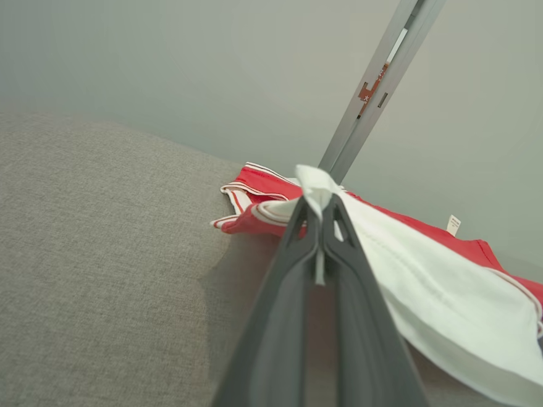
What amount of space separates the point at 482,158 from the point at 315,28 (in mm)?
515

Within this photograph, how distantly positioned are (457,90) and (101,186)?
0.683 m

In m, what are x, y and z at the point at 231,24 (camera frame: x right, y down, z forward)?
(-0.076, -0.343, 0.566)

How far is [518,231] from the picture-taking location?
31.68 inches

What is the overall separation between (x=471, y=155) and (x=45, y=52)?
3.150 feet

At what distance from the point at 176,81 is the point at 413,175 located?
1.940ft

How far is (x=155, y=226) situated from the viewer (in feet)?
0.855

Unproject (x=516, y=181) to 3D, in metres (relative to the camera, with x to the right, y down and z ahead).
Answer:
(0.647, -0.055, 0.714)

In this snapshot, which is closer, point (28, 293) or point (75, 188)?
point (28, 293)

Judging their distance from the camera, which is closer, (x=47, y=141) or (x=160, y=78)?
(x=47, y=141)

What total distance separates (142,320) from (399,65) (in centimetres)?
63.0

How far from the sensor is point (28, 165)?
27.2cm

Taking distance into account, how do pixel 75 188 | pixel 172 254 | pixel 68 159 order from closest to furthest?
pixel 172 254 < pixel 75 188 < pixel 68 159

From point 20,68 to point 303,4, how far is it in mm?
584

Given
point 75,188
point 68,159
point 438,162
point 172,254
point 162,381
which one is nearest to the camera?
point 162,381

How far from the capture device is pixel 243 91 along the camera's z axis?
2.087 feet

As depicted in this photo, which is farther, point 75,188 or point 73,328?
point 75,188

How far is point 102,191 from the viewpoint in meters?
0.274

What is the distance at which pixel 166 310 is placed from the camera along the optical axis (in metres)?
0.207

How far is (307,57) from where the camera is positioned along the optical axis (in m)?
0.589

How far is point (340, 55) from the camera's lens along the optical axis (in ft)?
1.911

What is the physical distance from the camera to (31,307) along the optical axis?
0.184 meters

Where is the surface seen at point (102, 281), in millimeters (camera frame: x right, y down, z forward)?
(-108, 50, 209)
